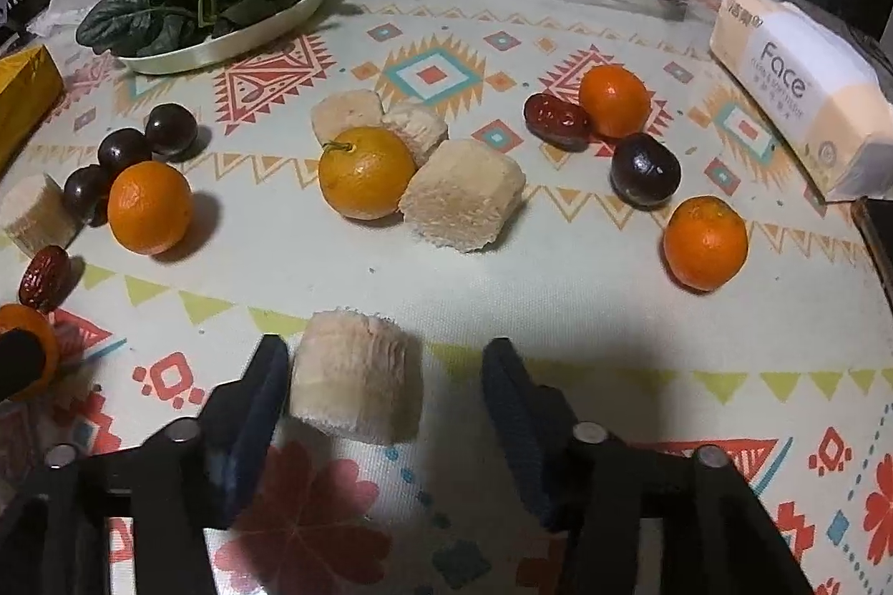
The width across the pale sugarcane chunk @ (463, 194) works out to 3.1 centimeters.
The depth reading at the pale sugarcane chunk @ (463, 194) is 13.2 centimeters.
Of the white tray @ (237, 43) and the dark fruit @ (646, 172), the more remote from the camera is the white tray.
